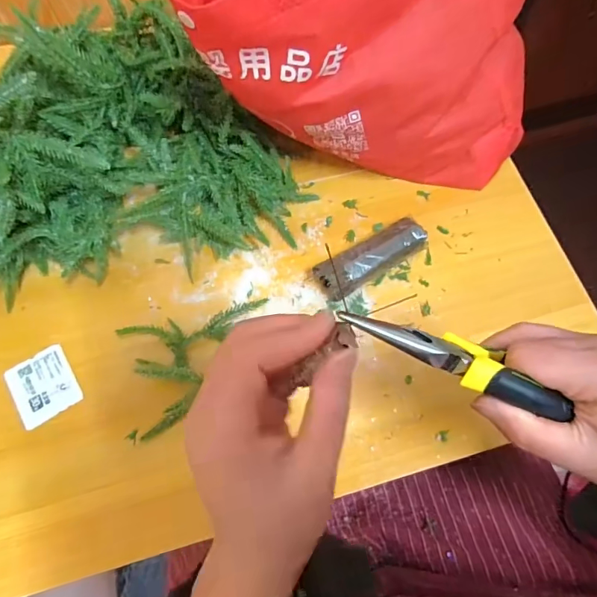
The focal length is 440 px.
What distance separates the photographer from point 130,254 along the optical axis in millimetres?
446

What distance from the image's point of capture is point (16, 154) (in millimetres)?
369

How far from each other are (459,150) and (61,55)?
0.373 metres

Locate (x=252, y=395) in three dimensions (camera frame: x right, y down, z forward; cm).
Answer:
(-1.7, 3.7, 17.1)

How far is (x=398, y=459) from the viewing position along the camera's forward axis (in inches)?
14.05

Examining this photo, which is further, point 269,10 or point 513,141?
point 513,141

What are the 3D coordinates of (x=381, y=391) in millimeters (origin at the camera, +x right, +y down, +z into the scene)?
(73, 81, 380)

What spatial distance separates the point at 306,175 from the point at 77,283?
0.824 feet

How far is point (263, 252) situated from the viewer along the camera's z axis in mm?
438

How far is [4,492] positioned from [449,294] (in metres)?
0.411

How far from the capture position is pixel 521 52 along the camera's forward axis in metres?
0.416

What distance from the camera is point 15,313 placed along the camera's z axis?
428 mm

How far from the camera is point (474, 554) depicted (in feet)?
1.234

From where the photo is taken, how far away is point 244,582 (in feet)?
0.607

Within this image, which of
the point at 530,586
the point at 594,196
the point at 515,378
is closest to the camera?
the point at 515,378

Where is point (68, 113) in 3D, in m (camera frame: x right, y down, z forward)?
(-0.213, -0.173, 0.426)

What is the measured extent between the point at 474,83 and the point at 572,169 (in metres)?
0.431

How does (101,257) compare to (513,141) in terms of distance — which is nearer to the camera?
(101,257)

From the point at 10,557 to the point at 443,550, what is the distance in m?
0.352

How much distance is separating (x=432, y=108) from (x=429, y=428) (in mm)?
281

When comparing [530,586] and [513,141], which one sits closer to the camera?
[530,586]

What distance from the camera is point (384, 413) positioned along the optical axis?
1.222 ft

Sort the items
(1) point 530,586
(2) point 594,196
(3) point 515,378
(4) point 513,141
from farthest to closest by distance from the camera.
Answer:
(2) point 594,196, (4) point 513,141, (1) point 530,586, (3) point 515,378
